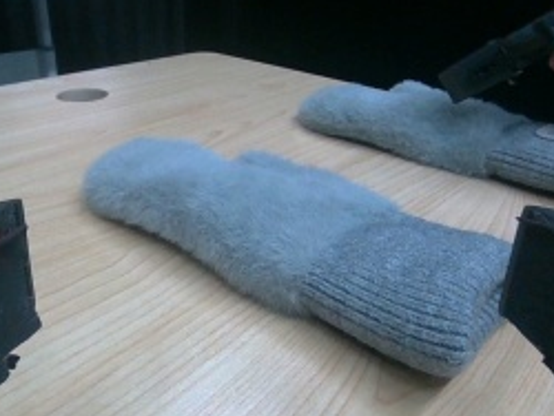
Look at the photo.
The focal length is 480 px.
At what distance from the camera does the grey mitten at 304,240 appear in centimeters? 19.5cm
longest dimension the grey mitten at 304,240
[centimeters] 20.3cm
